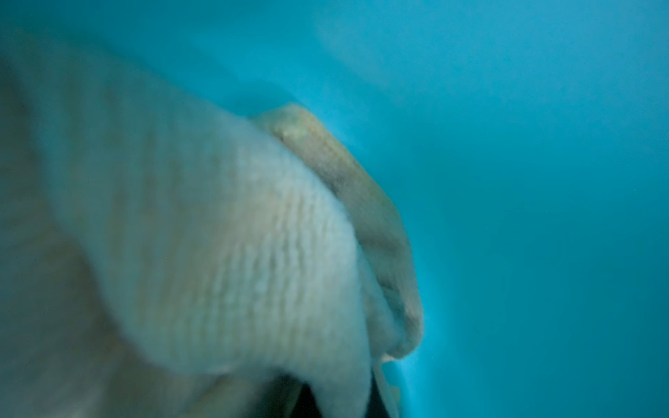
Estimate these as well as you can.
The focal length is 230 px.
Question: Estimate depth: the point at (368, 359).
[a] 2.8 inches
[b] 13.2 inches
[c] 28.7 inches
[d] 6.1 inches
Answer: [a]

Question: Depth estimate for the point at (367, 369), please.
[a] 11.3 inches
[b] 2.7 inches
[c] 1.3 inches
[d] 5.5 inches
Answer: [b]

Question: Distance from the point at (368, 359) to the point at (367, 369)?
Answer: 0.1 inches

